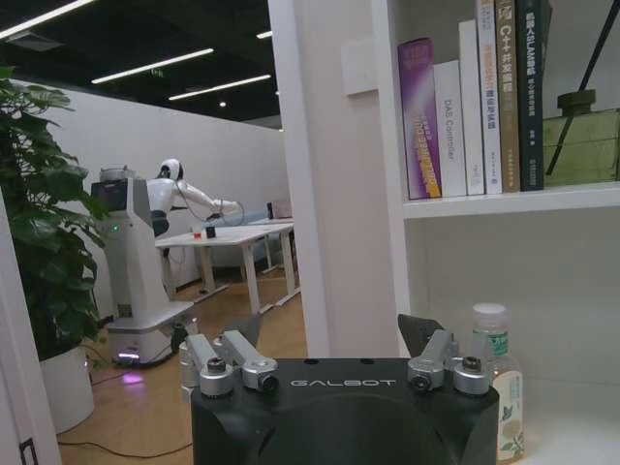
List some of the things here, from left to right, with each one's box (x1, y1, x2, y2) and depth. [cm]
1. green potted plant: [0, 67, 107, 432], 172.9 cm
2. white humanoid robot: [91, 160, 240, 364], 250.8 cm
3. white table: [156, 223, 299, 314], 333.8 cm
4. purple book: [398, 39, 441, 200], 48.4 cm
5. white book: [434, 60, 467, 197], 47.3 cm
6. white book: [459, 20, 484, 195], 45.4 cm
7. plastic beverage bottle: [474, 303, 525, 465], 46.9 cm
8. white book: [477, 0, 502, 194], 44.3 cm
9. brown book: [495, 0, 520, 193], 45.1 cm
10. black book: [516, 0, 551, 191], 42.7 cm
11. green glass bottle: [543, 89, 620, 187], 47.7 cm

